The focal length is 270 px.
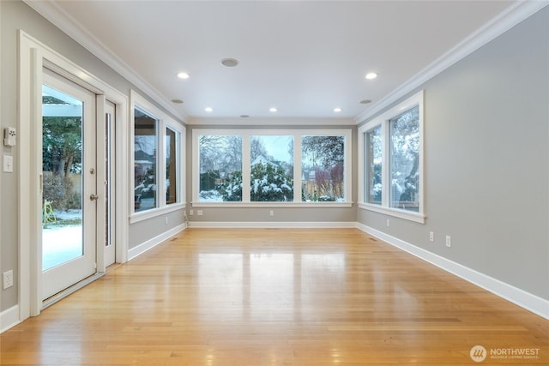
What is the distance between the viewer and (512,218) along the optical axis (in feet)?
7.81

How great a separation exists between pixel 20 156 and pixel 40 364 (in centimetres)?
144

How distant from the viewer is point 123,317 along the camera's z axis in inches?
82.6

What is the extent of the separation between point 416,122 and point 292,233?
3078mm

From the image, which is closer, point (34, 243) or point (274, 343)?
point (274, 343)

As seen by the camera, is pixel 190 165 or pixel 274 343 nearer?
pixel 274 343

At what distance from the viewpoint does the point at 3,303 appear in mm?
1878

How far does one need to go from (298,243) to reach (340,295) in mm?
2149

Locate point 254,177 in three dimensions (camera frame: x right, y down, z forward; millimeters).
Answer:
(-486, -124, 6410)

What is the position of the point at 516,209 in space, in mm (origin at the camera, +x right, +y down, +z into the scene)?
(2134, 234, 2342)

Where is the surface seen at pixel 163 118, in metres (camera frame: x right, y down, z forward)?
(-2.03, -1.17, 4.86)

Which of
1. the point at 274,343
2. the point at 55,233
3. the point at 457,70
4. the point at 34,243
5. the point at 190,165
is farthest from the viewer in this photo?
the point at 190,165

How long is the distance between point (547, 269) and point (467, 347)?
1052mm

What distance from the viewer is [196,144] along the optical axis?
6.28 metres

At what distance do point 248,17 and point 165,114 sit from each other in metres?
3.19

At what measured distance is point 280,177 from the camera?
643 cm

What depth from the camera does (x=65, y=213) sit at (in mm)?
2639

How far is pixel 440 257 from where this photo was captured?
10.9 feet

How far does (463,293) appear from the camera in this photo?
2.54m

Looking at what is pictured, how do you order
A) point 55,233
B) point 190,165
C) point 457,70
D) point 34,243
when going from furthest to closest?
point 190,165 → point 457,70 → point 55,233 → point 34,243

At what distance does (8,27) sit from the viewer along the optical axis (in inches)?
75.4

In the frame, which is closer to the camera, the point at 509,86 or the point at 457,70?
the point at 509,86

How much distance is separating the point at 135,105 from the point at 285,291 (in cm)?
329
